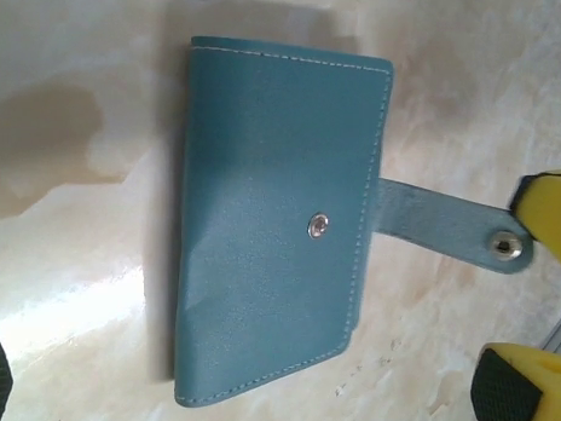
1. How far from the camera would you say the card holder at (279, 223) is, in m? Roughly is fine. Return JSON.
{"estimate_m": 0.14}
2. The table at (0, 29) — depth, in m? Roughly is fine. Return JSON.
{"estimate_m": 0.09}
3. Is the surface at (331, 80) nearer to the camera than the surface at (554, 403), or the other way round? Return JSON.
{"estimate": "surface at (554, 403)"}
4. Which is the more faraway one, the surface at (279, 92) or the surface at (449, 75)? Return JSON.
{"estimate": "surface at (449, 75)"}
5. Check whether the distance from the camera to the surface at (491, 356) is below 0.05 metres. Return JSON.
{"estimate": false}
6. how much farther is the surface at (433, 305) compared to the surface at (102, 177)
Report lengths in m. Roughly is fine. Return JSON.
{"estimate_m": 0.17}
